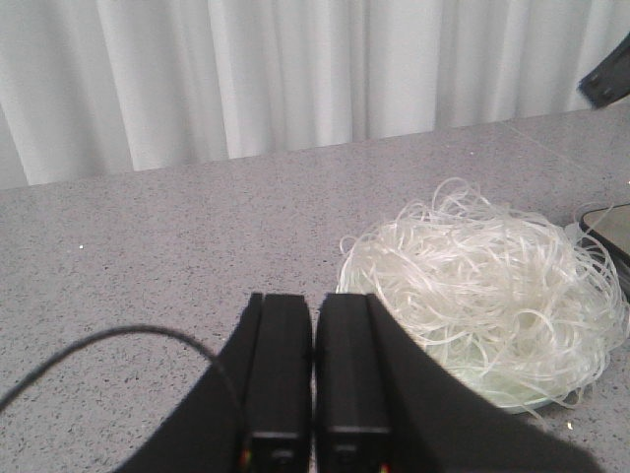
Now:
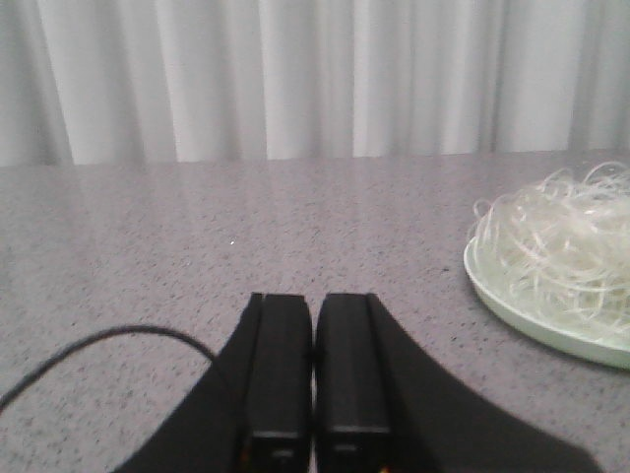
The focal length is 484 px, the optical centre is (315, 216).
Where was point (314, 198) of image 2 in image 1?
[184, 221]
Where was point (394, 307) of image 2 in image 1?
hidden
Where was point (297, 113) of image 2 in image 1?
[161, 116]
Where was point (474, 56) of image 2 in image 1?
[338, 48]
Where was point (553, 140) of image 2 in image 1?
[419, 124]
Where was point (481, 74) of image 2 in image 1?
[347, 64]
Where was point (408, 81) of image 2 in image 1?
[275, 74]
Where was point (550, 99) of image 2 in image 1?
[413, 85]
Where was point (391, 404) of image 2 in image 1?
on the gripper
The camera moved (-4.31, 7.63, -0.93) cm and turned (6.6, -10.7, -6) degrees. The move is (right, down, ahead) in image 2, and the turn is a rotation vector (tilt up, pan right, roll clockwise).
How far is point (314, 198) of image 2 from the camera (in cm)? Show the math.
In image 1: (184, 221)
Lens distortion: small
Without the rotation = (184, 221) rotated by (-6.6, 10.7, 6) degrees = (274, 267)
Parallax in y = 267 - 198 = 69 px
Pixels from centre = 267 - 216 = 51 px
Depth = (focal length × move down - pixels from centre × move ahead) / parallax = (484 × 7.63 - 51 × (-0.93)) / 69 = (3692.92 - (-47.43)) / 69 = 3740.35 / 69 = 54.2 cm
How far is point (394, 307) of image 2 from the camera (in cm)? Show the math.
In image 1: hidden, so can't triangulate
Depth by eye ≈ 33.7 cm
